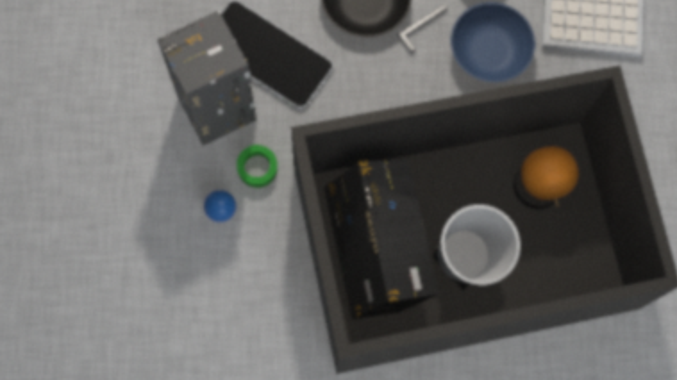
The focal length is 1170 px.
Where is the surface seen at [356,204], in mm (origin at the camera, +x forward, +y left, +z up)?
(1344, -21, -17)

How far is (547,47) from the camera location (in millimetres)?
1489

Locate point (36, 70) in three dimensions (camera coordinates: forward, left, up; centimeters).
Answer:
(147.6, 37.4, 14.8)

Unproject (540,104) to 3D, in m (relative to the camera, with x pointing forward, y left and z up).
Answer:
(1.352, -0.236, 0.100)

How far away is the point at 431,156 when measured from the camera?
4.772ft

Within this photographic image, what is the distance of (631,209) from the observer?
1.329 metres

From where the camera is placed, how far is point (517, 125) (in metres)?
1.422

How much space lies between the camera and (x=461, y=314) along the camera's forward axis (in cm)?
140.5

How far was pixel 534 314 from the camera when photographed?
1238 millimetres

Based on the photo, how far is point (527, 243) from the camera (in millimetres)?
1429

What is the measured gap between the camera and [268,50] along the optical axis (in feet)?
4.854

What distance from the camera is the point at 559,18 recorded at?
4.885 ft
